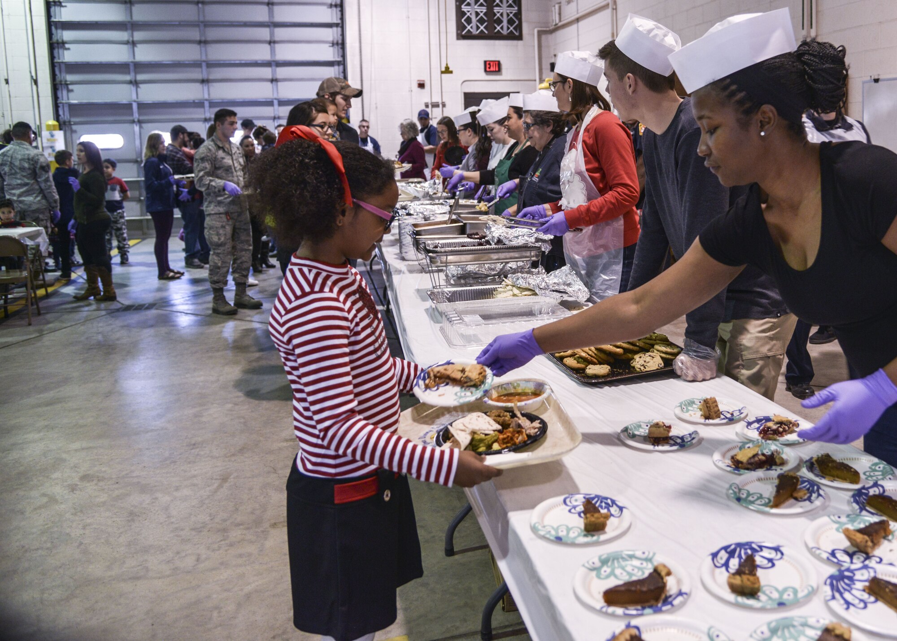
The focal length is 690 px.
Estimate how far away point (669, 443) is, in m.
1.309
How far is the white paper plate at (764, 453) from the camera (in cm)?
119.5
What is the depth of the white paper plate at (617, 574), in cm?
89.9
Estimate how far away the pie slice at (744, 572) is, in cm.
84.7
